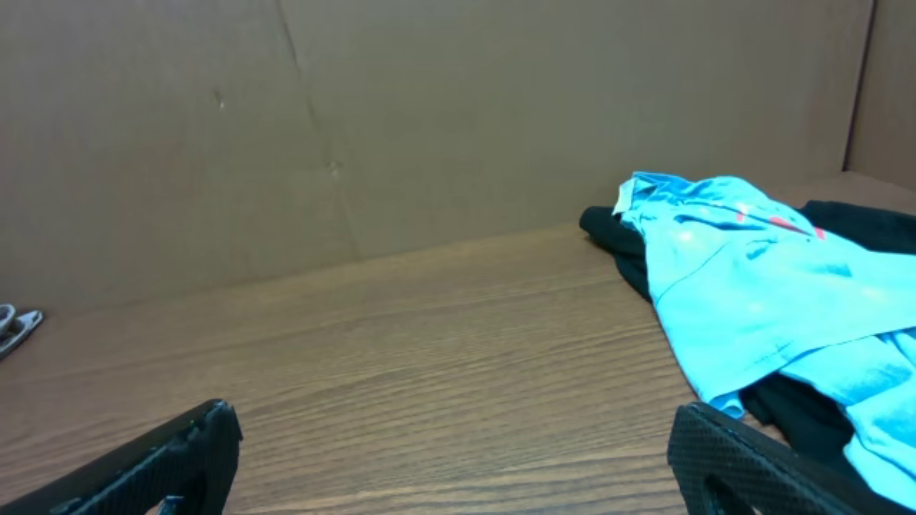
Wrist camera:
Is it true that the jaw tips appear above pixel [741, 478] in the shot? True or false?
True
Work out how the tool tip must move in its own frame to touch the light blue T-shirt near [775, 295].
23.8 cm to the right, then 9.9 cm down, then 23.0 cm forward
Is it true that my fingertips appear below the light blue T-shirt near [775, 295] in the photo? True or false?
True
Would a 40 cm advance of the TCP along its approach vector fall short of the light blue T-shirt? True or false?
False
